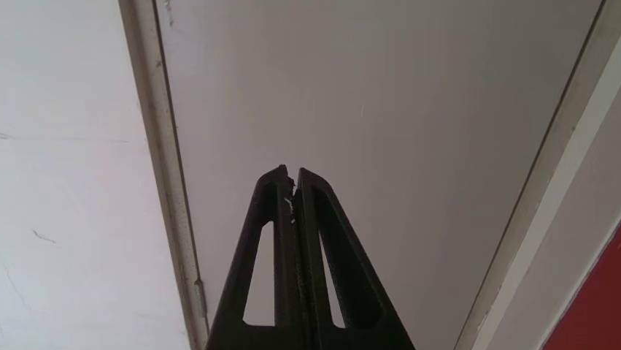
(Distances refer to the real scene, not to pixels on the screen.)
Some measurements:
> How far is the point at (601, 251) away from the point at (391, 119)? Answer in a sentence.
They're about 33.1 cm apart.
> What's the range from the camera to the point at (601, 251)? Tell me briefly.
66.5 cm from the camera.
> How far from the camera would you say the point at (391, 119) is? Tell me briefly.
Somewhere near 61.2 cm.
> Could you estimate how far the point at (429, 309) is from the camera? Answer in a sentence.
The point at (429, 309) sits about 80.7 cm away.
